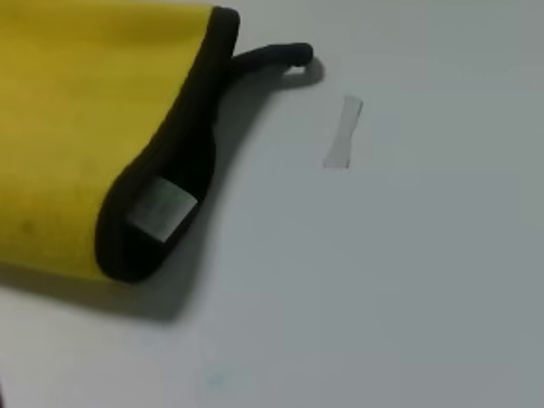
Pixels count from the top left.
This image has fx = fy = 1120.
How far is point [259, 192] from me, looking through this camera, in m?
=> 0.441 m
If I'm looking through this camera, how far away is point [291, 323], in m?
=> 0.403 m
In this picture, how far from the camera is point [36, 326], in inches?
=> 16.1 in
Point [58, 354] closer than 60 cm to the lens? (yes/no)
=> yes
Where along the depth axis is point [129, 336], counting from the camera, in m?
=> 0.404 m
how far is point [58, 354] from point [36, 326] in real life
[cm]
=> 1.5 cm
